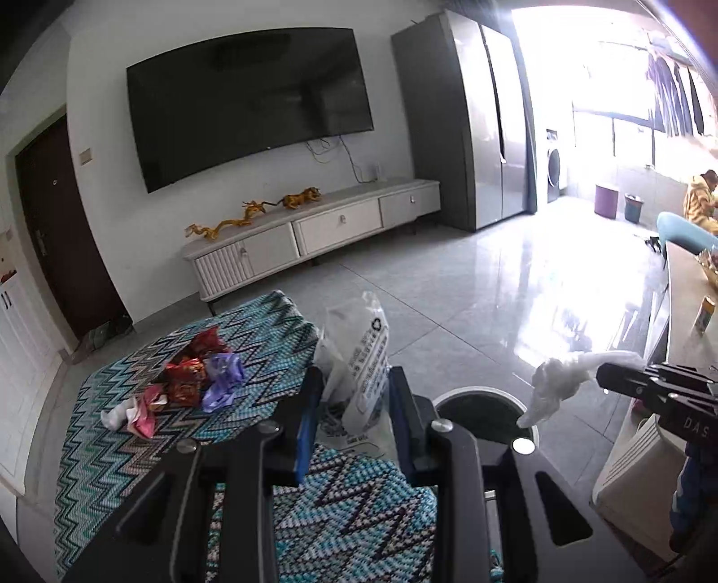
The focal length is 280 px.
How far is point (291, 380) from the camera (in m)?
0.349
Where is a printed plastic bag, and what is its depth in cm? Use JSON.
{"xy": [350, 355], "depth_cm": 10.2}
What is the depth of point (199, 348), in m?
0.377
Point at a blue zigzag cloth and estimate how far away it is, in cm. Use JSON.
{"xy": [357, 523], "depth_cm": 18.6}
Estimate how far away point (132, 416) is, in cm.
26.5
